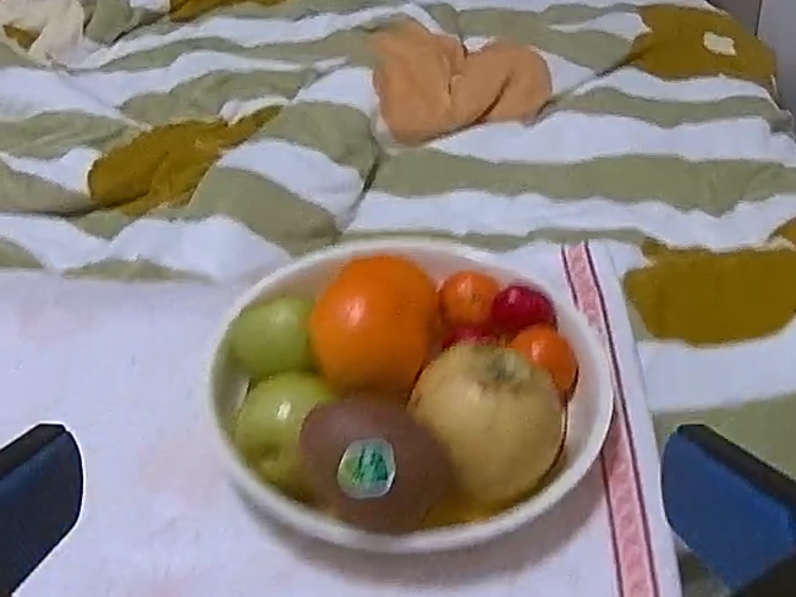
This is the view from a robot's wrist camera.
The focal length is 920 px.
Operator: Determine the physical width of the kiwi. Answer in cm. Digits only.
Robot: 6.4
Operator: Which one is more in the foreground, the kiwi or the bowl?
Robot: kiwi
